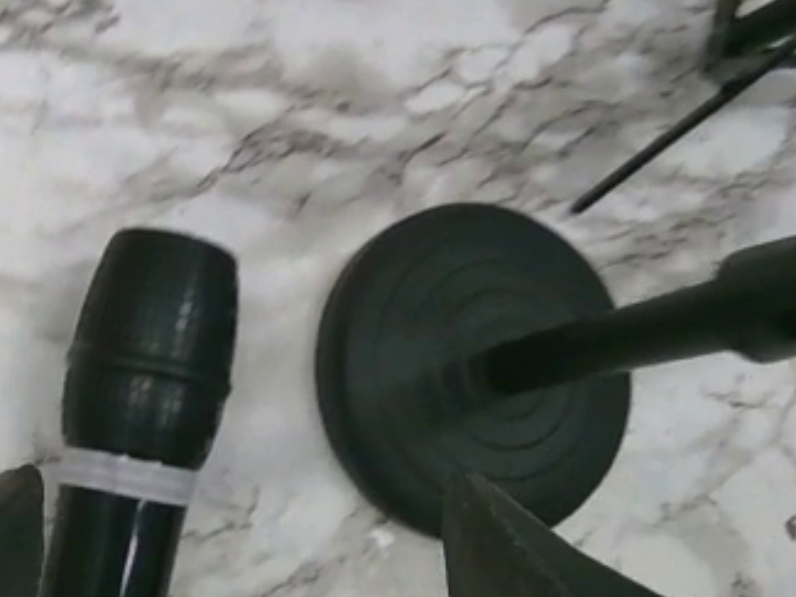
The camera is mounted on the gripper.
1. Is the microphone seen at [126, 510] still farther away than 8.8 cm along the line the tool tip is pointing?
no
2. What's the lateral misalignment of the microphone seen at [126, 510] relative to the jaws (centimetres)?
left 3.4 cm
